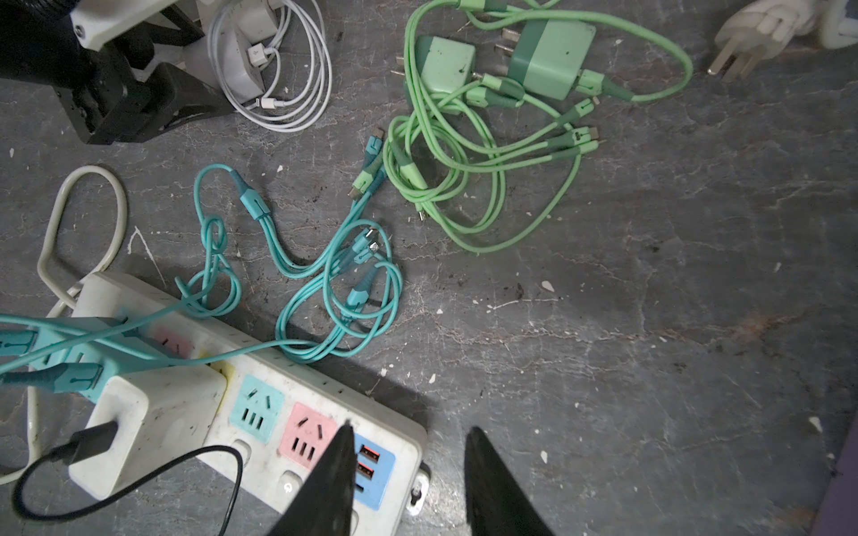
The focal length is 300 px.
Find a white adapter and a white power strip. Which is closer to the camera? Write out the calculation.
White adapter: pixel (162, 403), depth ≈ 16.6 cm
White power strip: pixel (284, 408), depth ≈ 20.3 cm
Compare the depths: 16.6 < 20.3
Answer: white adapter
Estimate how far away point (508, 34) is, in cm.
23.5
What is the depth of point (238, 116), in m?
0.276
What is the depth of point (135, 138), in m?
0.215
